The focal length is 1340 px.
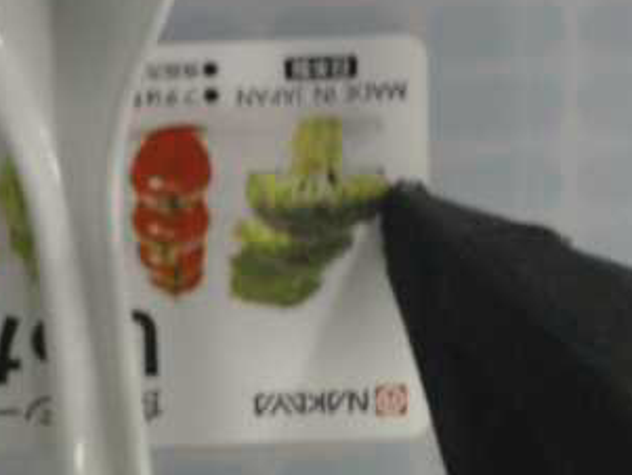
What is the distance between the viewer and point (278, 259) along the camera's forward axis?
17.3 cm

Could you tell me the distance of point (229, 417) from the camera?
0.580ft

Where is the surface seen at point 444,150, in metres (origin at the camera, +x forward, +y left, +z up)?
(0.172, -0.016, 0.011)

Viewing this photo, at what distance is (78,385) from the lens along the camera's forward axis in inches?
6.58

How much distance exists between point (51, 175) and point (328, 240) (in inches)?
1.45

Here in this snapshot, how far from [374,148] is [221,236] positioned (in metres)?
0.022

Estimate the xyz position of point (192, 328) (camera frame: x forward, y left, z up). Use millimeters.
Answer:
(173, 16, -12)

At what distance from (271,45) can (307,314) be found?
0.116ft

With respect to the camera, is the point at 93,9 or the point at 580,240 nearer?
the point at 93,9

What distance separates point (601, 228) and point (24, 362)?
0.252 ft

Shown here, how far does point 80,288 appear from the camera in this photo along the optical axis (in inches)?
6.46

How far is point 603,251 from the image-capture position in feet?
0.585

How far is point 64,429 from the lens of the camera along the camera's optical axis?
0.169m

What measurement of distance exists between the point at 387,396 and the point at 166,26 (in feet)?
0.186

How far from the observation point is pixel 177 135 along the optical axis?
6.58 inches

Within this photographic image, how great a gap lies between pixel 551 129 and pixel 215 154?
0.043 m

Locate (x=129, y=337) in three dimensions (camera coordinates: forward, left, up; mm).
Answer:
(169, 24, -13)

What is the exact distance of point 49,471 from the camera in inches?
6.92

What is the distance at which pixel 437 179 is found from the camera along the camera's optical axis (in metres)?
0.173
